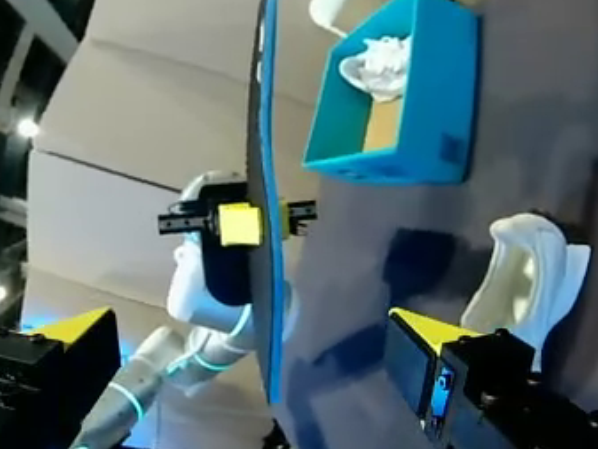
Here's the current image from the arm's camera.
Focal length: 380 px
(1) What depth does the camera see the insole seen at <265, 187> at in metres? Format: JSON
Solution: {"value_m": 0.205}
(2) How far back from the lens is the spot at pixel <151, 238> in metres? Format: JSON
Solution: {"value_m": 1.785}
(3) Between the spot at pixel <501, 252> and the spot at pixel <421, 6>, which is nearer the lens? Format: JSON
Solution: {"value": "spot at pixel <501, 252>"}
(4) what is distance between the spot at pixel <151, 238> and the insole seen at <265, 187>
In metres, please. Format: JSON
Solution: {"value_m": 1.739}
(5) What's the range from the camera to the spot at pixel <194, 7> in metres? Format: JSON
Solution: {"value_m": 1.656}
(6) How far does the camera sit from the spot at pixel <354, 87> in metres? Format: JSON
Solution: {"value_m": 0.852}
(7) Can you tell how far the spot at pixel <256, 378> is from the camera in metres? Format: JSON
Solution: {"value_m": 2.279}
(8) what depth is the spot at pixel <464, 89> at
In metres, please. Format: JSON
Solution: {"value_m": 0.526}
